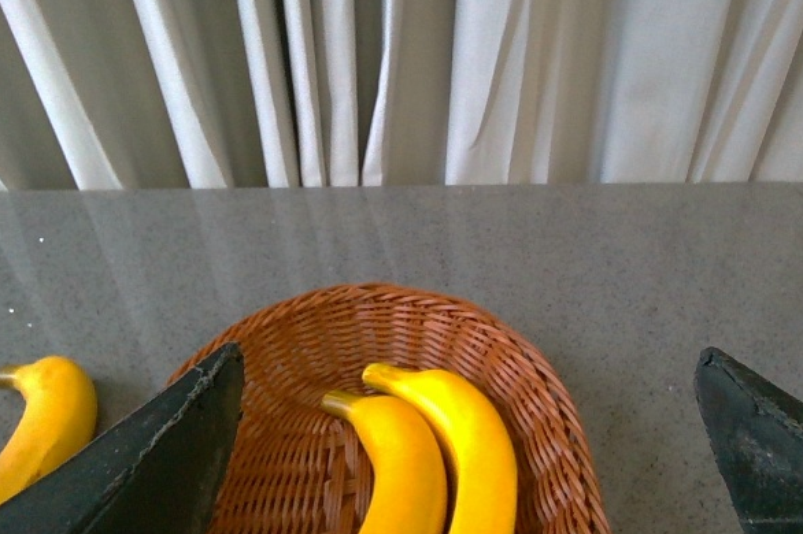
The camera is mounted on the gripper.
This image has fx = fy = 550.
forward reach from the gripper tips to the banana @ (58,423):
15.4 cm
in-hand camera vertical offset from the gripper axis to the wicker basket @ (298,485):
21.7 cm down
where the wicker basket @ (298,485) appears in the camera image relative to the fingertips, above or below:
below
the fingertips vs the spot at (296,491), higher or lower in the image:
higher
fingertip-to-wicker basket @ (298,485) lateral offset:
8.3 cm to the left
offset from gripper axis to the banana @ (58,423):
23.4 cm to the left, 19.5 cm down
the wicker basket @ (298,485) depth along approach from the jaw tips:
12.9 cm
